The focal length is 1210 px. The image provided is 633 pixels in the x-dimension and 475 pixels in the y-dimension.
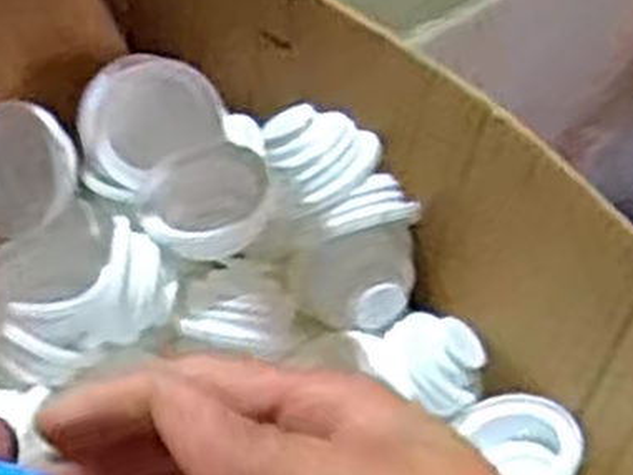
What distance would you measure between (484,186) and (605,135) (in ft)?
0.947

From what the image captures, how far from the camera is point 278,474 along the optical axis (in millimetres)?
268

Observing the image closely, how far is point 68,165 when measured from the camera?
0.651 meters

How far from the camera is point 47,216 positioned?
65.5cm

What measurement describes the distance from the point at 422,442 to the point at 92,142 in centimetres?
43.8

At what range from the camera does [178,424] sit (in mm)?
273

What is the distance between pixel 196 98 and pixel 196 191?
0.059m

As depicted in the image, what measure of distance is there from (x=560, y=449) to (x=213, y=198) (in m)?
0.222

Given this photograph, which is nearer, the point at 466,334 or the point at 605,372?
the point at 605,372

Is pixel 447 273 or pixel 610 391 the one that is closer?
pixel 610 391

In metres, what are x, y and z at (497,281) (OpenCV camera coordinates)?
(0.094, 0.023, 0.652)

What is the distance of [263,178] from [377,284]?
8.6 centimetres

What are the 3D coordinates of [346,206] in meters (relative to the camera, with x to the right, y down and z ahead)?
(0.016, -0.016, 0.649)

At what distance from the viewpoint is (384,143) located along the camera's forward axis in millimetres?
673

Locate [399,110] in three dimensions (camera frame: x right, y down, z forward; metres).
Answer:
(0.044, -0.068, 0.659)

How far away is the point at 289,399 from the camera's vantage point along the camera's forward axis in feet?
0.954

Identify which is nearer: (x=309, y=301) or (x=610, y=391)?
(x=610, y=391)

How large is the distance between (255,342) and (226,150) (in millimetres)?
107

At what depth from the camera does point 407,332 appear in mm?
671

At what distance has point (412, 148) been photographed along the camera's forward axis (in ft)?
2.179

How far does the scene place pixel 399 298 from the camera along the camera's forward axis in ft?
2.185
